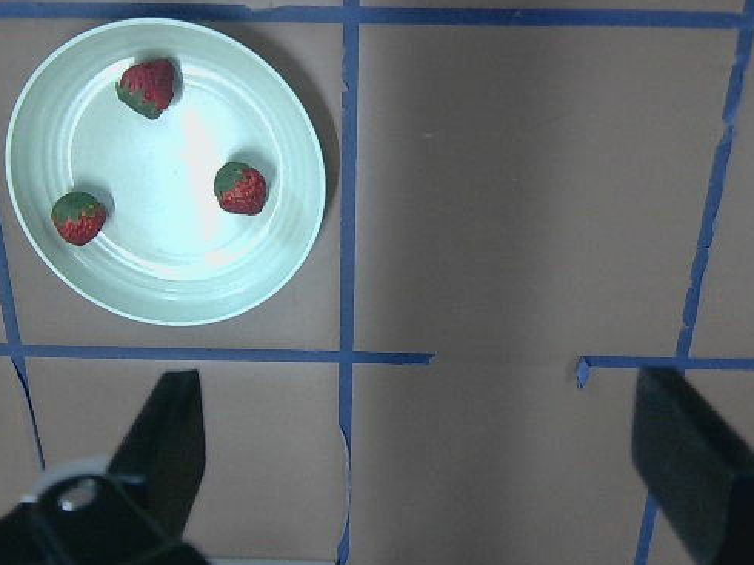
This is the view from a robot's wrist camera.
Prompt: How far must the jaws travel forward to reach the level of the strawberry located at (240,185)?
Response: 27.6 centimetres more.

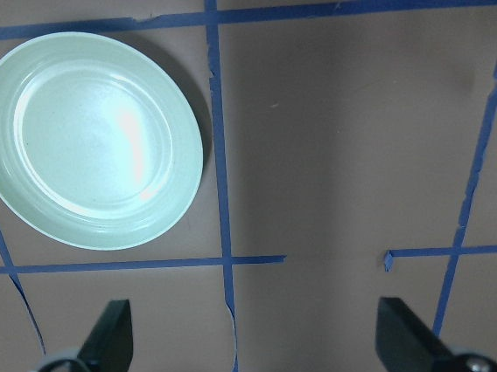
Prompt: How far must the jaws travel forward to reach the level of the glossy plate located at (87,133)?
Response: 21.9 centimetres more.

